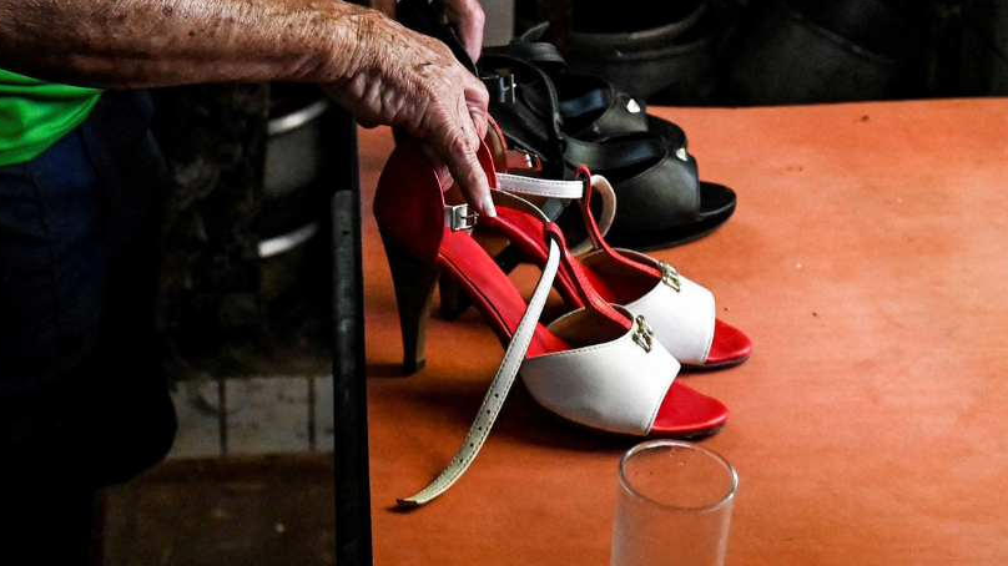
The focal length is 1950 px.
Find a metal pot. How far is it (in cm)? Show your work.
Location: (820, 45)
Edge pixels: (727, 51), (918, 40)
Size in the image = √((918 - 727)² + (51 - 40)²) = 191 px
Real size ≈ 20.1 cm
Distance from the camera = focal length × real size / size in the image = 1950 × 20.1 / 191 = 205.2 cm
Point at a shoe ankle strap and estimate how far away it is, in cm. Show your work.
Location: (567, 192)
Edge pixels: (498, 176), (616, 205)
Size in the image = √((616 - 498)² + (205 - 176)²) = 122 px
Real size ≈ 7.1 cm
Distance from the camera = focal length × real size / size in the image = 1950 × 7.1 / 122 = 113.5 cm
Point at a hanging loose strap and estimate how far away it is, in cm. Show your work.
Location: (497, 387)
Edge pixels: (416, 506), (559, 243)
Size in the image = √((559 - 416)² + (506 - 243)²) = 299 px
Real size ≈ 16.1 cm
Distance from the camera = focal length × real size / size in the image = 1950 × 16.1 / 299 = 105.0 cm
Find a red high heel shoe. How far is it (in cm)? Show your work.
Location: (550, 355)
Edge pixels: (373, 200), (694, 436)
Size in the image = √((694 - 373)² + (436 - 200)²) = 398 px
Real size ≈ 22.5 cm
Distance from the camera = focal length × real size / size in the image = 1950 × 22.5 / 398 = 110.2 cm
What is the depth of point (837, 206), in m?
1.320
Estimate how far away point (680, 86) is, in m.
2.080
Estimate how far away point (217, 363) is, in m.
2.016
